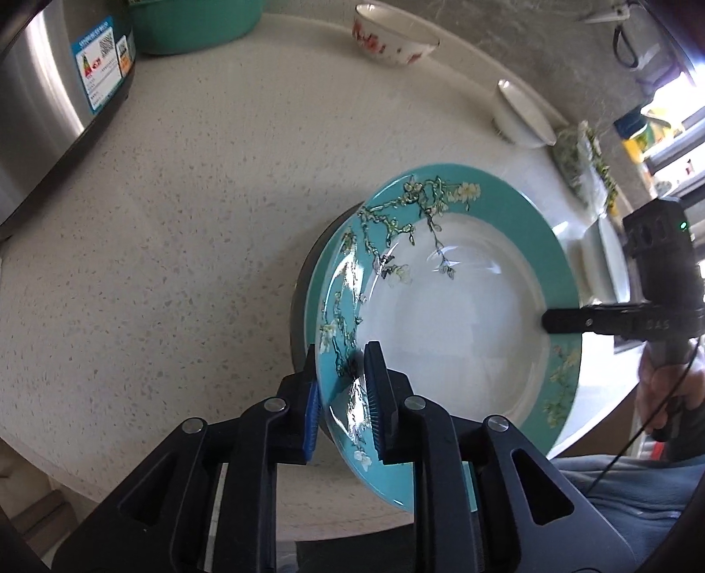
camera range to the white bowl at x=522, y=117: 27 centimetres
pixel x=159, y=325 vs pixel x=453, y=411 nearer camera: Pixel x=159, y=325
the white bowl at x=522, y=117–pixel x=159, y=325 distance: 46 centimetres
